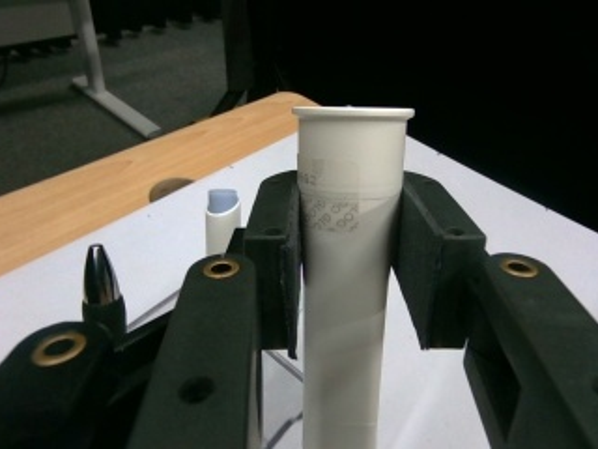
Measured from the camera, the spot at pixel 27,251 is 30.3 centimeters away.
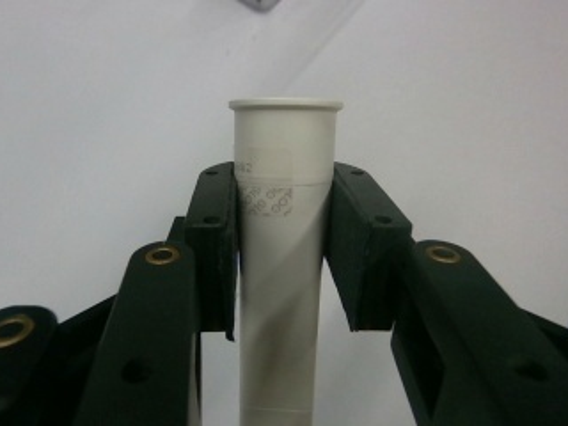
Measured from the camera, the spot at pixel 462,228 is 20.9 centimeters away.
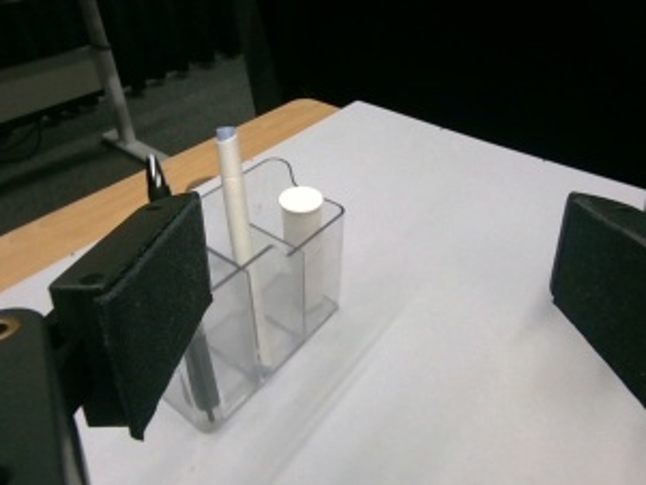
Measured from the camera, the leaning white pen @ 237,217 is 27.6 centimeters away.
